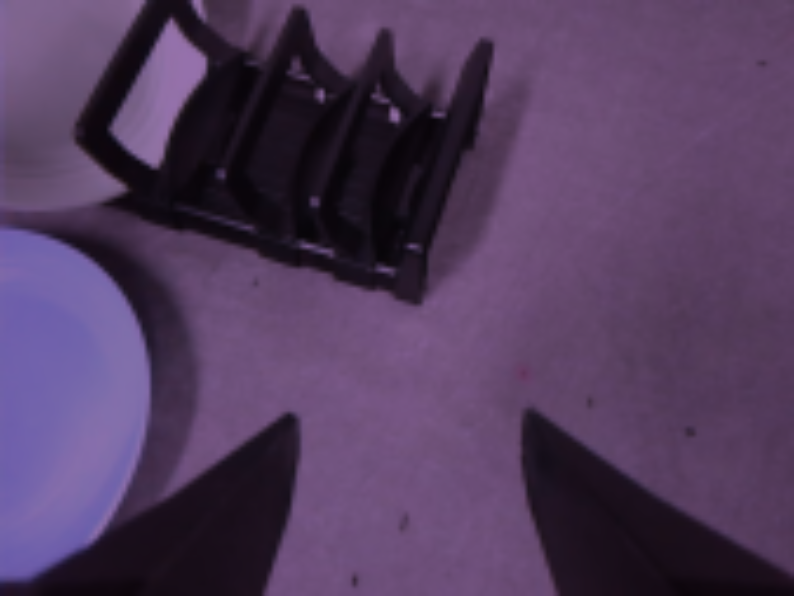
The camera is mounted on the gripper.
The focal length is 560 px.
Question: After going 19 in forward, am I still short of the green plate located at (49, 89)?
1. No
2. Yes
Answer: 1

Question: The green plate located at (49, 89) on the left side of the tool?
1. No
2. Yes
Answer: 2

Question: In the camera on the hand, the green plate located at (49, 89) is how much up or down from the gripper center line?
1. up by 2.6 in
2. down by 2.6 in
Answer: 1

